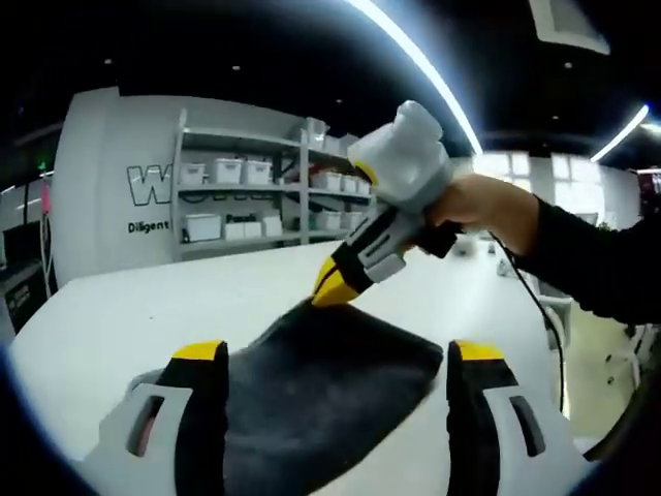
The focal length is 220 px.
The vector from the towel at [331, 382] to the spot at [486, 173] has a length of 5.96 meters.
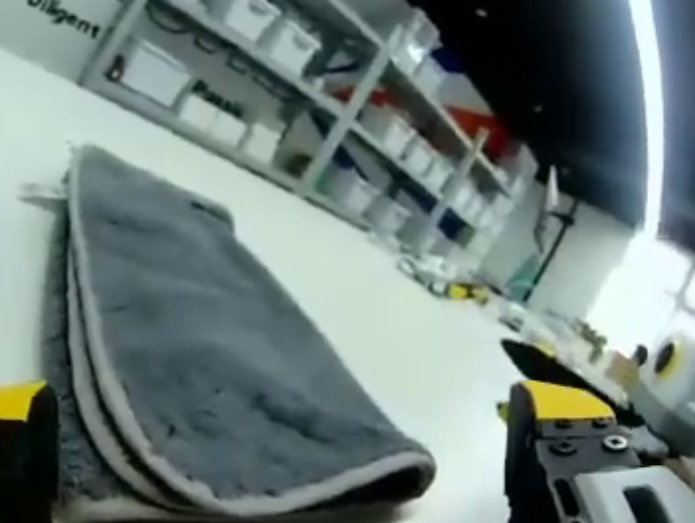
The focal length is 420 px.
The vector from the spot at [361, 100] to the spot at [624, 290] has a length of 4.28 meters.
